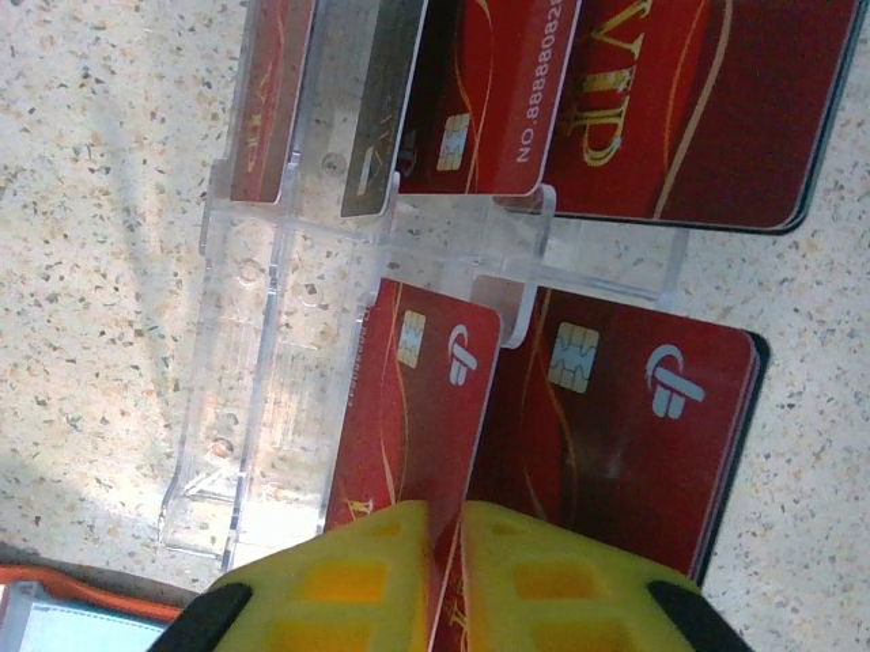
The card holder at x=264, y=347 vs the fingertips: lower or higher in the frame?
Higher.
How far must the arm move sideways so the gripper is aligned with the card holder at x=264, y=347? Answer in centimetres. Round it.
Left 6 cm.
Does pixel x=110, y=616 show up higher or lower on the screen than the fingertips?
Lower.
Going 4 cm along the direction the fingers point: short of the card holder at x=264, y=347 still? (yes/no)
Yes.
